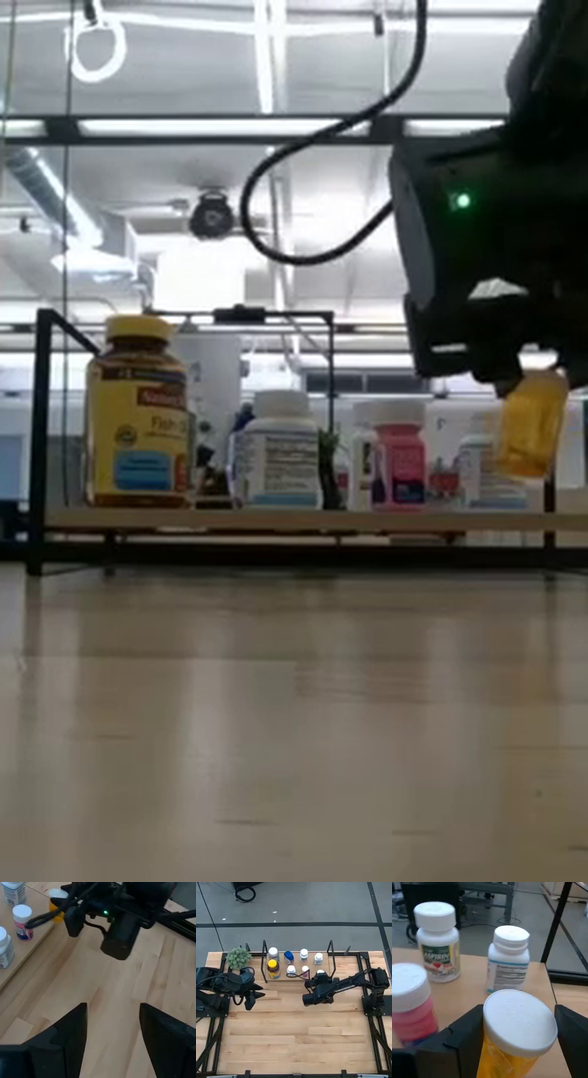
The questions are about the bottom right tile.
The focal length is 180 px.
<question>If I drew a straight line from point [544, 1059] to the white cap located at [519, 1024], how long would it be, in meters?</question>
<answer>0.108m</answer>
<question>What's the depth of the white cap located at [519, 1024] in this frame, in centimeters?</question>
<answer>9.3cm</answer>
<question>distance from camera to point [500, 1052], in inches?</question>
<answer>3.5in</answer>
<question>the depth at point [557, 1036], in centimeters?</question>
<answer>9.7cm</answer>
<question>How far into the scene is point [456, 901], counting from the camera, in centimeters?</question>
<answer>180.5cm</answer>
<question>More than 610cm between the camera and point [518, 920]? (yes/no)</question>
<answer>no</answer>
